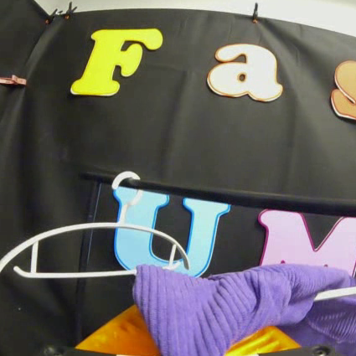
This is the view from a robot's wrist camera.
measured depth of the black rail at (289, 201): 24.2 cm
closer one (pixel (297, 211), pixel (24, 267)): pixel (297, 211)
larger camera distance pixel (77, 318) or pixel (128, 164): pixel (128, 164)
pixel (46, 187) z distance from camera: 79.5 cm
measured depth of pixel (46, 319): 73.7 cm
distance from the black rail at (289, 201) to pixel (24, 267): 89.3 cm
